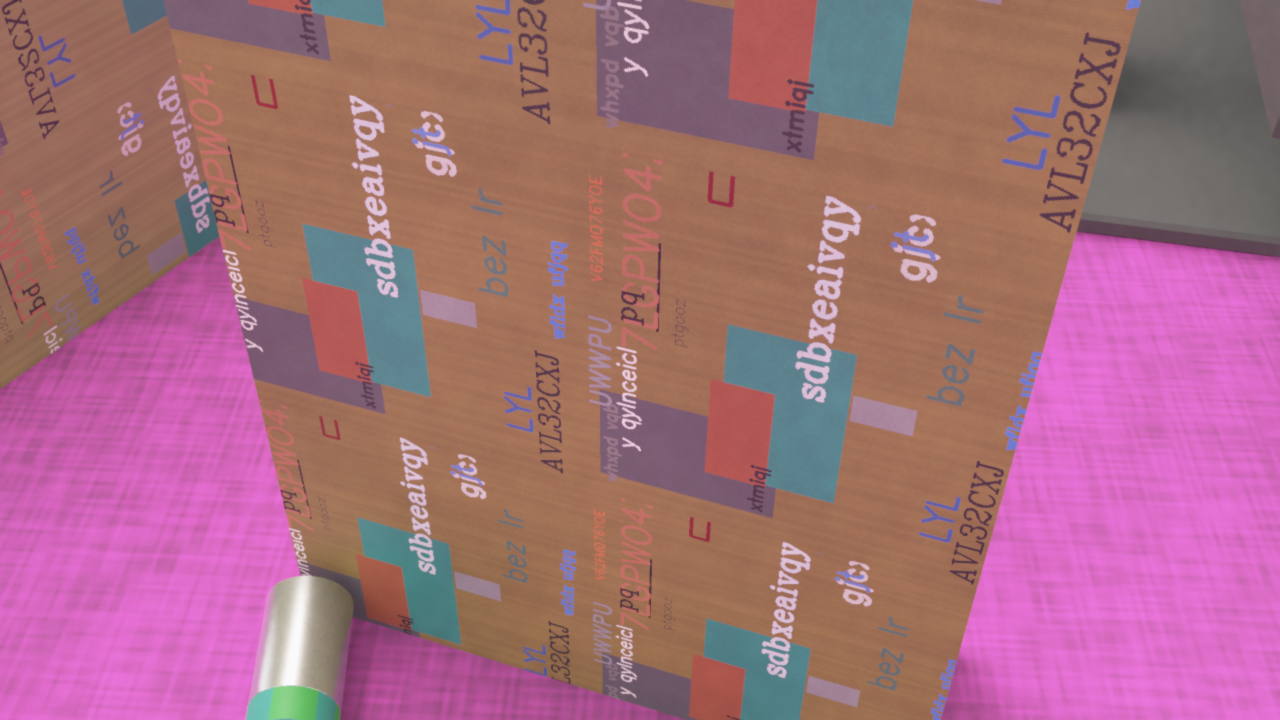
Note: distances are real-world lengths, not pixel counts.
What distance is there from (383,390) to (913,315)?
144 mm

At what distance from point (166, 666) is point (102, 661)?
0.020 m

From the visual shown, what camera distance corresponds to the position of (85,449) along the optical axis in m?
0.491

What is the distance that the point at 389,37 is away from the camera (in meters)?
0.287

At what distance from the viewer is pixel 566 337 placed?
1.071ft

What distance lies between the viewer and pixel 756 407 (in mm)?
320

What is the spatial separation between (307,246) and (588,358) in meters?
0.073

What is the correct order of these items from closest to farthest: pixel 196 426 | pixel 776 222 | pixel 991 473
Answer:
pixel 776 222, pixel 991 473, pixel 196 426

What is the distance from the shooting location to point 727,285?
30.0cm

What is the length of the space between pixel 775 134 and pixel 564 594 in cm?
17.0

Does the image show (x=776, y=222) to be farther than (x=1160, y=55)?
No

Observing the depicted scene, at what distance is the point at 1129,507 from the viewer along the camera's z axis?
47.7cm

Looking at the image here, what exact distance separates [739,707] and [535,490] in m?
0.091

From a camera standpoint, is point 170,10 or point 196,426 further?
point 196,426

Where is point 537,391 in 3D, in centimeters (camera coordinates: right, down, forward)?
(-2.5, 0.8, 34.2)

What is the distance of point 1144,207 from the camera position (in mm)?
588

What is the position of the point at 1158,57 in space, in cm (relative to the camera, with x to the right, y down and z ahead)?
(25.0, -14.6, 67.8)

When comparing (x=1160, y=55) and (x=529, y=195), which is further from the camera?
(x=1160, y=55)

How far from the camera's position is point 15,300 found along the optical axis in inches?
19.79

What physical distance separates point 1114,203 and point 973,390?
329 millimetres

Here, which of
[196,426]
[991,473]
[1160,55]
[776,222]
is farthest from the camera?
[1160,55]

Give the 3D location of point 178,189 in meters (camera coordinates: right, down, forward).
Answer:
(-0.181, -0.067, 0.550)

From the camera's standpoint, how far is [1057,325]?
547 mm
